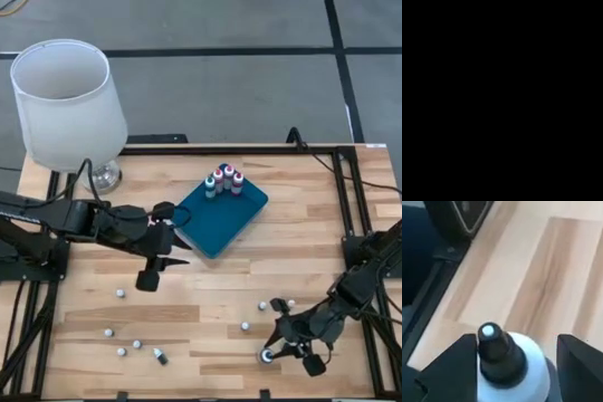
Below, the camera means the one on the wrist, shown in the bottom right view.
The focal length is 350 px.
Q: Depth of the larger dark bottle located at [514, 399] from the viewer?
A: 11.5 centimetres
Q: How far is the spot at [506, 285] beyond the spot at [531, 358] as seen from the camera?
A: 13.9 centimetres
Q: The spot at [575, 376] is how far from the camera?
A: 9.0 centimetres
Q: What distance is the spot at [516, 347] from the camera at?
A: 11.1 centimetres
